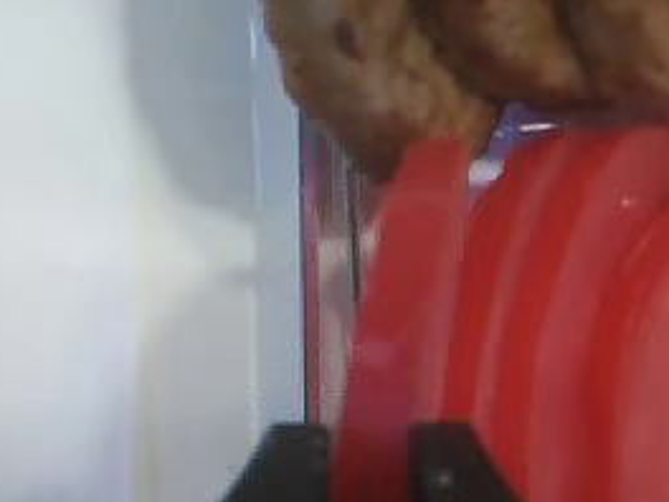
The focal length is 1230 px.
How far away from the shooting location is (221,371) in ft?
0.812

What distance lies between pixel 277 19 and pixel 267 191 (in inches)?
3.04

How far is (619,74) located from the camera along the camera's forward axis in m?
0.198

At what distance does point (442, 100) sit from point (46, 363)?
0.324 feet

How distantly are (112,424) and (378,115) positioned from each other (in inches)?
3.93

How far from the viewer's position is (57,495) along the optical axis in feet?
0.811

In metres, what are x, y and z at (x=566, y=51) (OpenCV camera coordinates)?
(0.037, -0.032, 0.198)

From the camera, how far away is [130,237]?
0.798ft

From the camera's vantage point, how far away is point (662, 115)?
8.21 inches

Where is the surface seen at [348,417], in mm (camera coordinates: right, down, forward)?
(1, 17, 127)

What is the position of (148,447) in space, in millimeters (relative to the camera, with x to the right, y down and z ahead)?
(-37, 39, 248)

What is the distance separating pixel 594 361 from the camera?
20.5cm

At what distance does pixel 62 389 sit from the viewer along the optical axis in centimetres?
24.5

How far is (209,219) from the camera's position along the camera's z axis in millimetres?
244

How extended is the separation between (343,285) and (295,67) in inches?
3.04

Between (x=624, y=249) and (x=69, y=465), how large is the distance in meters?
0.117

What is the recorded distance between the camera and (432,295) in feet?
0.447

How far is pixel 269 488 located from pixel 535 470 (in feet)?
0.366
